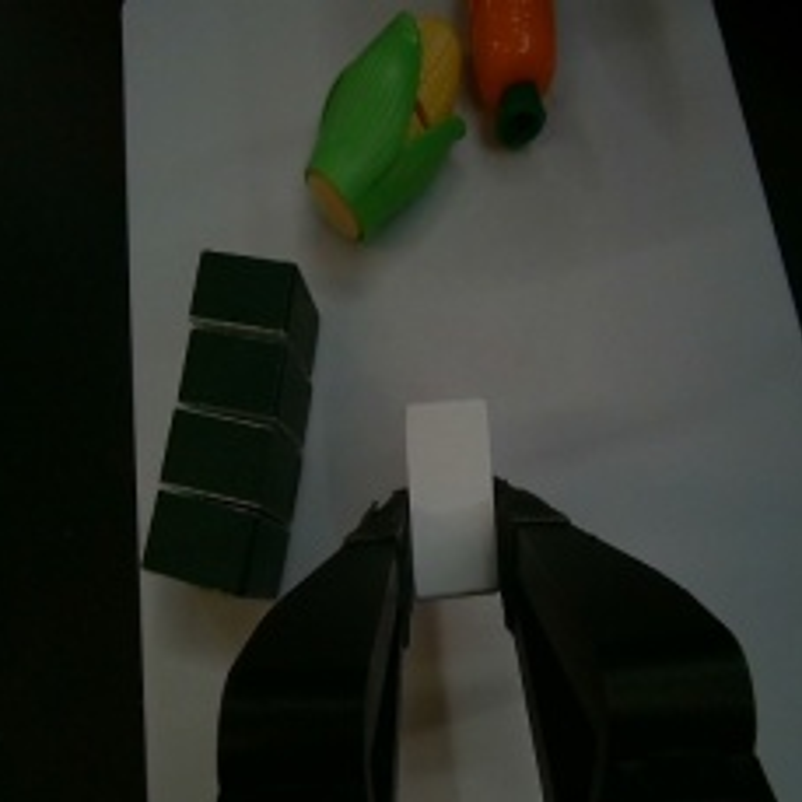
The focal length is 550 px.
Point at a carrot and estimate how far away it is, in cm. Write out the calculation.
Position in the image: (513, 43)
Edges: (474, 73), (551, 73)
Size in pixels = 551 - 474 = 77 px
Actual size ≈ 3.2 cm
Depth = focal length · actual size / size in pixels = 550 · 3.2 / 77 = 22.9 cm
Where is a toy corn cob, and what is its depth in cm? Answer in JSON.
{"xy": [386, 127], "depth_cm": 20.7}
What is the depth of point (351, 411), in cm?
22.5
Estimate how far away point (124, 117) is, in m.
0.264
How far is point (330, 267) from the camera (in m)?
0.239
